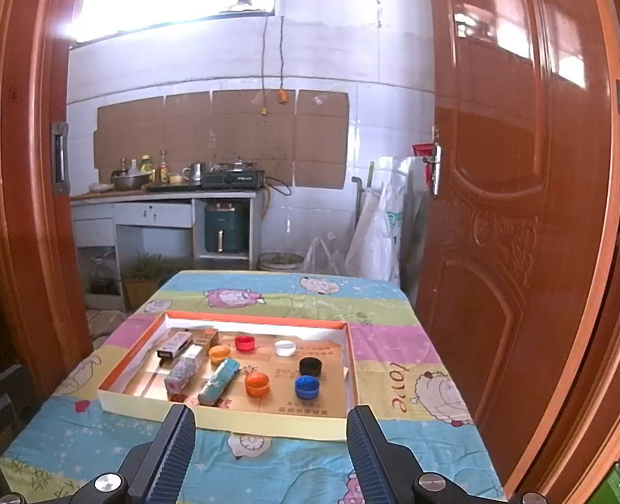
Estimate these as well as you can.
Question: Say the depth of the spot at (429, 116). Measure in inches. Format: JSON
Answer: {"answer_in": 89.0}

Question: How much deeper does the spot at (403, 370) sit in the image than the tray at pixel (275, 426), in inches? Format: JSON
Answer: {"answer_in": 6.0}

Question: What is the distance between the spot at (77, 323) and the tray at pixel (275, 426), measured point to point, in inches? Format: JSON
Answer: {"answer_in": 13.1}

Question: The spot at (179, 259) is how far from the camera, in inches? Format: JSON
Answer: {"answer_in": 86.4}

